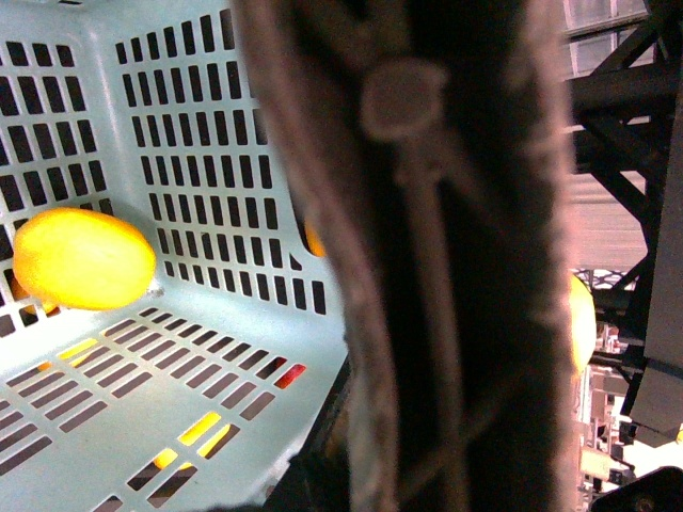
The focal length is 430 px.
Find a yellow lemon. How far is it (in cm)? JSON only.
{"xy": [80, 257], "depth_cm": 25.1}
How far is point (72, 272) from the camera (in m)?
0.25
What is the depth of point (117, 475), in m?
0.20
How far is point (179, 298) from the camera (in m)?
0.33
